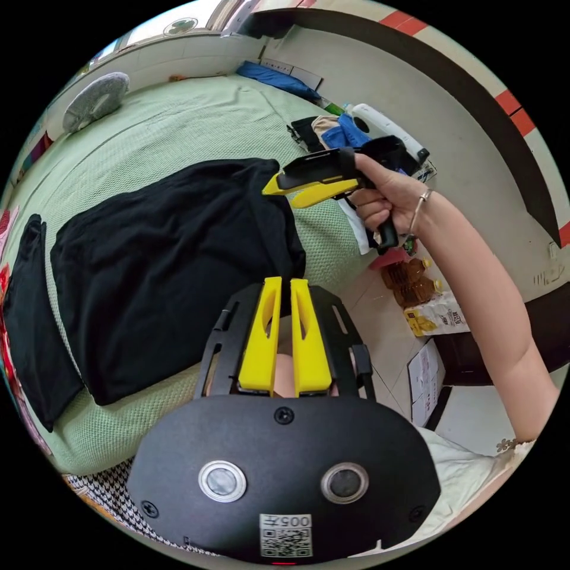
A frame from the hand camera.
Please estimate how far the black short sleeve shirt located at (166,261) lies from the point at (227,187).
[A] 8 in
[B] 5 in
[A] 8 in
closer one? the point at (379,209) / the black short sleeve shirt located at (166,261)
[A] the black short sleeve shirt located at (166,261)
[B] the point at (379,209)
[B] the point at (379,209)
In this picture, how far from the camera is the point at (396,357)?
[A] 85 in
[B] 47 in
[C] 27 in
[B] 47 in
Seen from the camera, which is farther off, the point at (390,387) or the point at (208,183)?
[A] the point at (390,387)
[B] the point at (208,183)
[A] the point at (390,387)
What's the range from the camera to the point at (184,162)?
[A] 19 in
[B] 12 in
[B] 12 in
